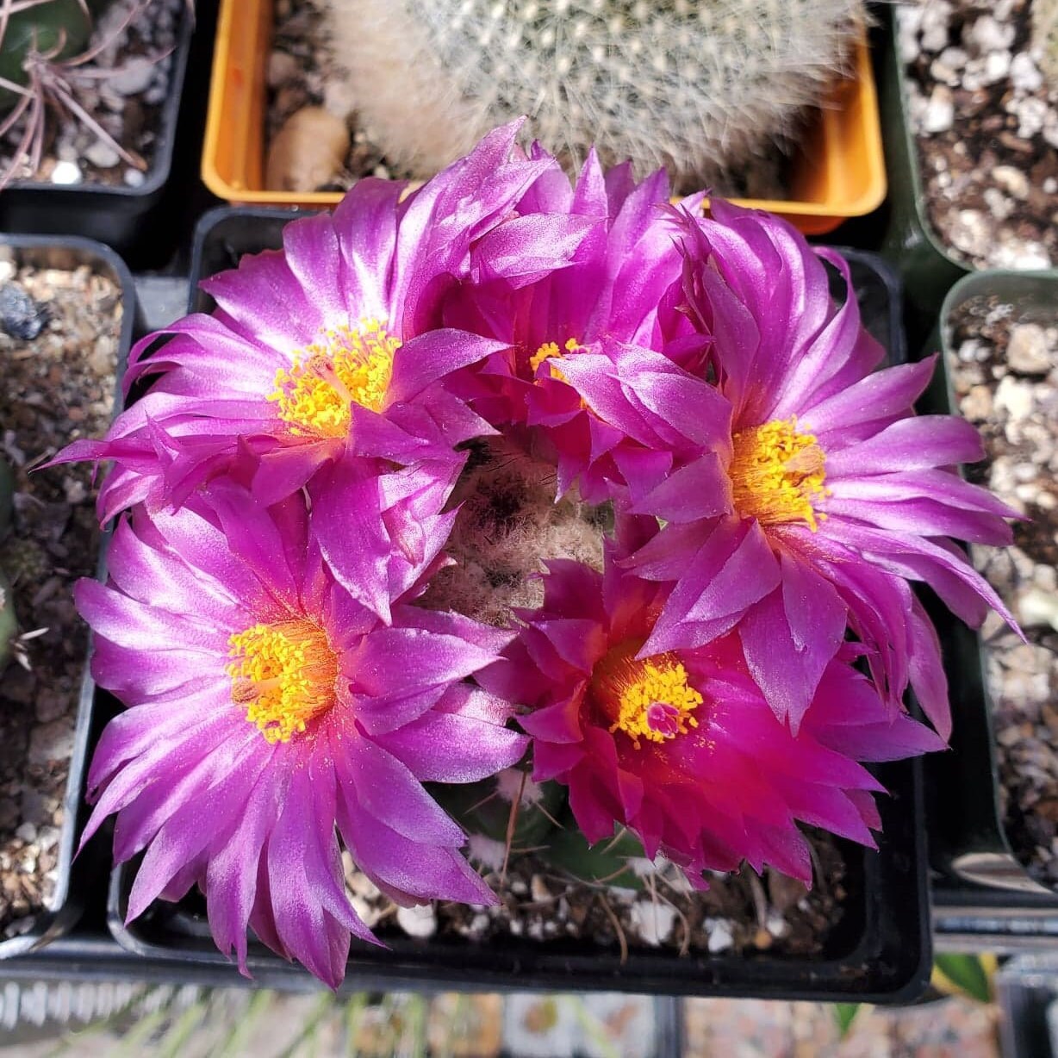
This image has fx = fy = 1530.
[request] The flowering cactus at column 413, row 487 vs the magenta cactus flower at column 329, row 342: is the first one farther from the camera?
[A] No
[B] Yes
[reply] [A]
[request] Tell me the distance from the viewpoint to the black plastic pot at column 527, row 963.
[A] 37.9 cm
[B] 19.6 cm
[reply] [B]
[request] Depth ordering question: the spot at column 787, row 626 in front of the spot at column 961, row 245 relative to the camera?
[A] Yes
[B] No
[reply] [A]
[request] distance from camera to the spot at column 707, row 821?
[A] 5.2 cm
[B] 14.9 cm
[C] 3.1 cm
[D] 8.8 cm
[reply] [B]
[request] Estimate how far from the lens the spot at column 737, row 360 is.
[A] 15.3 cm
[B] 5.3 cm
[C] 9.0 cm
[D] 26.0 cm
[reply] [A]
